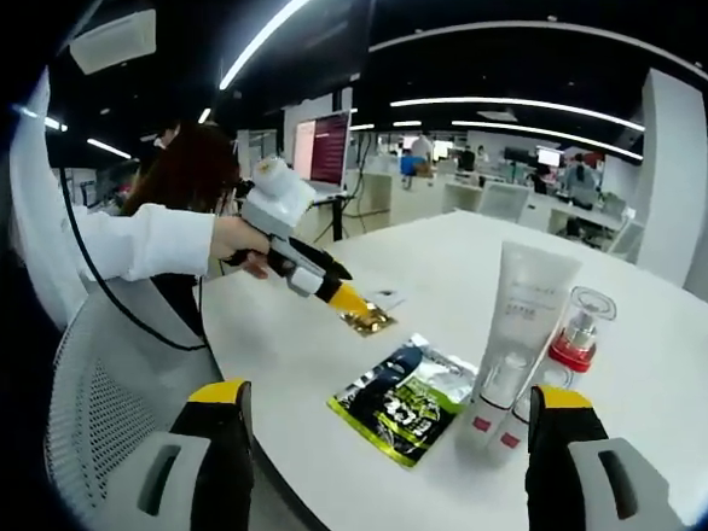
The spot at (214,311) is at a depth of 412 mm.
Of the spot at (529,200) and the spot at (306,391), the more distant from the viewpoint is the spot at (529,200).
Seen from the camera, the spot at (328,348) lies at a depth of 333 mm.
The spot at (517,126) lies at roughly 3923 mm from the camera.
